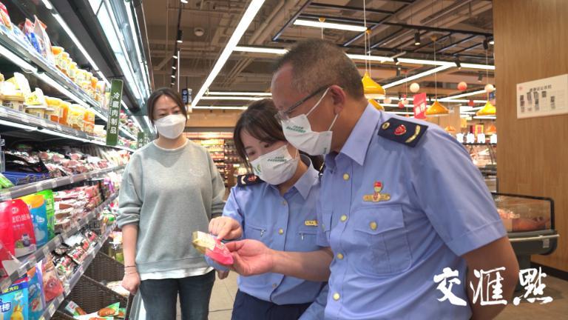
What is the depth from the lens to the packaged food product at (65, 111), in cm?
284.4
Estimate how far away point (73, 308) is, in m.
3.139
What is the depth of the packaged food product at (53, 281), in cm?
234.6
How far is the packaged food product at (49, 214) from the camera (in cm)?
231.6
